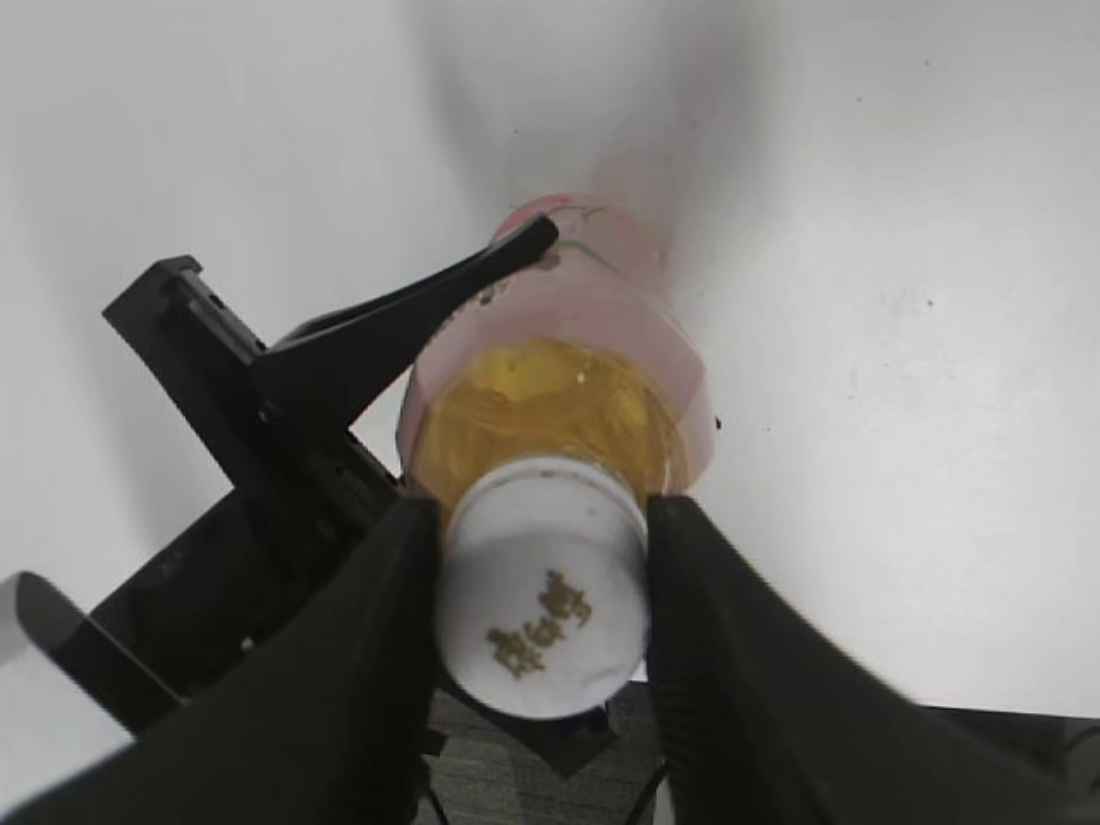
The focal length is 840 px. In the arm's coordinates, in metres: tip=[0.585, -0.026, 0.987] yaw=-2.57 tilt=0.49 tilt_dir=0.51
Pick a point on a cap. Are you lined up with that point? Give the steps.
Cap: pixel (542, 593)
Where the gripper would land: (545, 558)
Gap right in the image ≈ 0.005 m
Gap up in the image ≈ 0.002 m
Image right, in the arm's axes = (cos(yaw), sin(yaw)) = (cos(-2.57), sin(-2.57)) = (-0.841, -0.541)
Image up, in the arm's axes = (-sin(yaw), cos(yaw)) = (0.541, -0.841)
Move = gap right · image right + gap up · image up = 0.005 · (-0.841, -0.541) + 0.002 · (0.541, -0.841) = (-0.003, -0.004) m
Target = tip + move = (0.585, -0.026) + (-0.003, -0.004) = (0.582, -0.030) m
Length of the move = √((-0.003)² + (-0.004)²) = 0.005 m
Lined up (within 0.02 m)? 0.005 < 0.02, so yes
